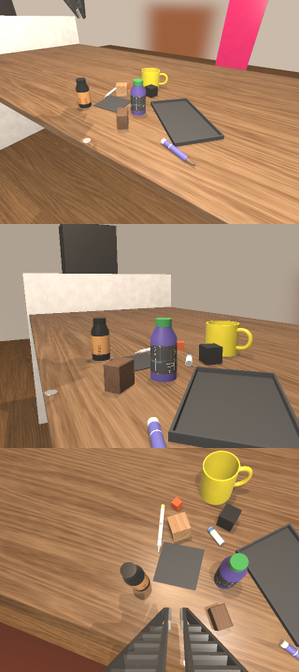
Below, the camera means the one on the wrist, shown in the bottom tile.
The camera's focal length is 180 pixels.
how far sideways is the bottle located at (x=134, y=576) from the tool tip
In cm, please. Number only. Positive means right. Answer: -7.5
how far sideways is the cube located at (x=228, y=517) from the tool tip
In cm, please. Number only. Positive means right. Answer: +11.7
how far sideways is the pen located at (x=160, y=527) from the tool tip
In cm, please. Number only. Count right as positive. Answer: -3.7
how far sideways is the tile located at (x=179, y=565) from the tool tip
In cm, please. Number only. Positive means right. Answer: +0.7
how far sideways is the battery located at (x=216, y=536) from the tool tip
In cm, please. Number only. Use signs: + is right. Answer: +9.4
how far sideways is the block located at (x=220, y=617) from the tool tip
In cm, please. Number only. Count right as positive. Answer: +8.5
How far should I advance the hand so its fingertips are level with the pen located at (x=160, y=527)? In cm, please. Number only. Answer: 34.5
